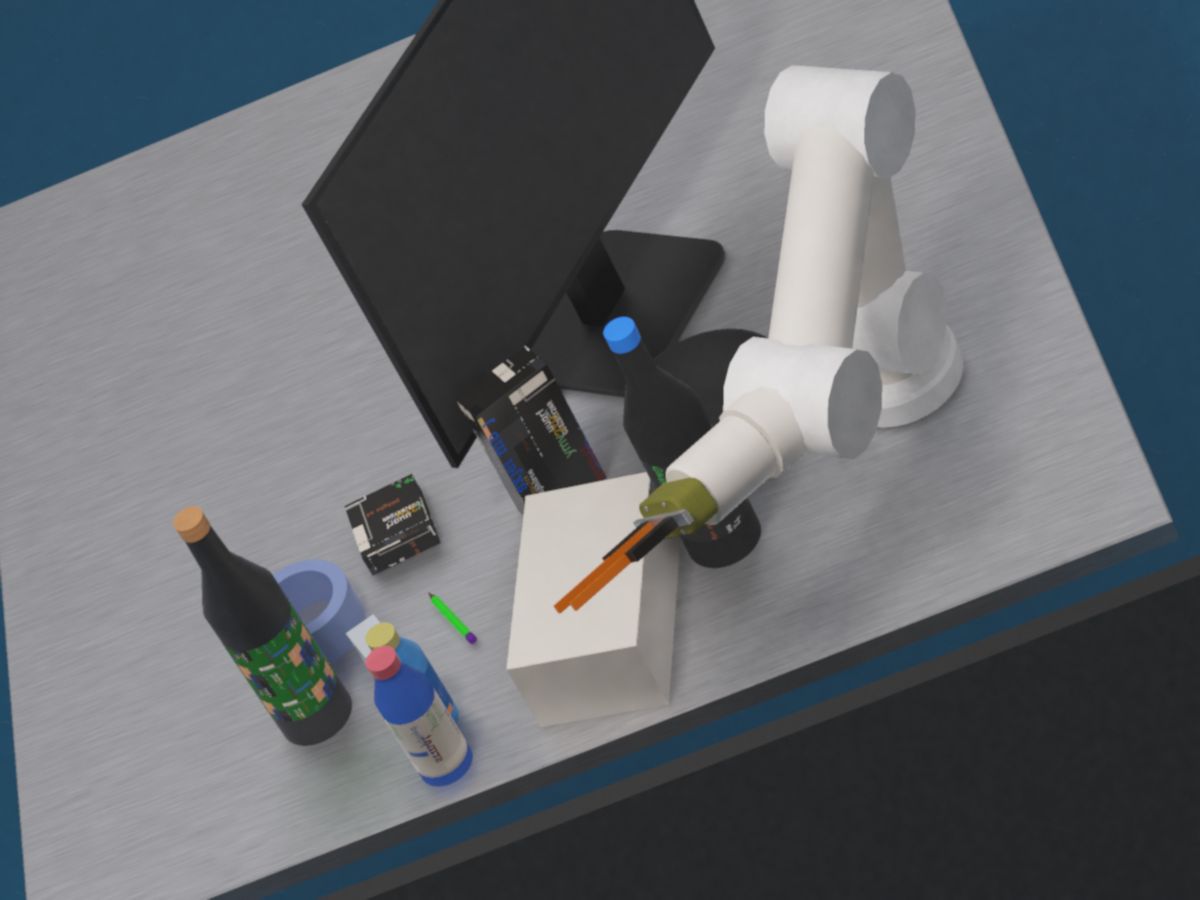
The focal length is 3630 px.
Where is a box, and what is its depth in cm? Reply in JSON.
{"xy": [608, 630], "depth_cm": 338.7}
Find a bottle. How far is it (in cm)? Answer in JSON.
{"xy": [266, 637], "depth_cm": 344.7}
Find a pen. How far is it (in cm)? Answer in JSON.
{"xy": [453, 619], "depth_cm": 358.8}
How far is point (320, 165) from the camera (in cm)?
417.5
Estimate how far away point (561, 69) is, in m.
3.662
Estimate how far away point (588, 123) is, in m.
3.715
